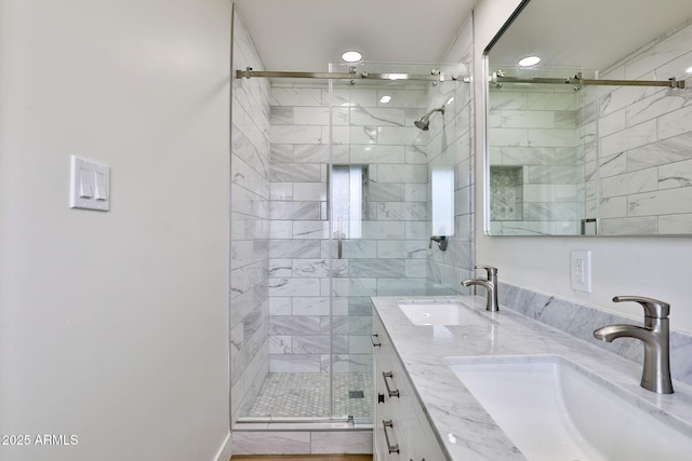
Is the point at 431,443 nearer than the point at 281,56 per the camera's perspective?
Yes

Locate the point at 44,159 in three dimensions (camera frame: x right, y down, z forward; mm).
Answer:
(-593, -141, 620)

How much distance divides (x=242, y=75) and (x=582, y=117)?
68.0 inches

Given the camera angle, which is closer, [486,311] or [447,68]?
[486,311]

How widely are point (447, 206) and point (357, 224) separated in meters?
0.59

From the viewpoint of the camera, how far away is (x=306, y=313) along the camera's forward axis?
109 inches

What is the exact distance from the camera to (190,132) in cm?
128

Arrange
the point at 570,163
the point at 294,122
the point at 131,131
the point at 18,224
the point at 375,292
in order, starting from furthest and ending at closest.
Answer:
the point at 294,122, the point at 375,292, the point at 570,163, the point at 131,131, the point at 18,224

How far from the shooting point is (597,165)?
91 centimetres

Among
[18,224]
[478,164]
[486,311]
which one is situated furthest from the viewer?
[478,164]

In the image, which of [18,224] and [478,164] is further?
[478,164]

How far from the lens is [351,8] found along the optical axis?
5.91 feet

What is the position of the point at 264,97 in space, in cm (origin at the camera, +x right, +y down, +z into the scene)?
(-67, -109, 257)

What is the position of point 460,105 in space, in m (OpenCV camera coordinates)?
(0.70, -0.77, 1.94)

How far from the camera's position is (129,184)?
2.87 feet

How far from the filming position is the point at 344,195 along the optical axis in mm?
2049

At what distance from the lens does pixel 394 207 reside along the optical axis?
207 cm

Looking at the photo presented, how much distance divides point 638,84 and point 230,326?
6.30ft

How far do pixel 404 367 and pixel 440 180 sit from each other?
152 centimetres

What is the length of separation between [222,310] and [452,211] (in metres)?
1.48

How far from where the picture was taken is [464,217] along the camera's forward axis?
1.87m

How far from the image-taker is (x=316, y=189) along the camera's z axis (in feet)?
9.13

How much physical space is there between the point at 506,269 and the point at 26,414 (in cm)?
158
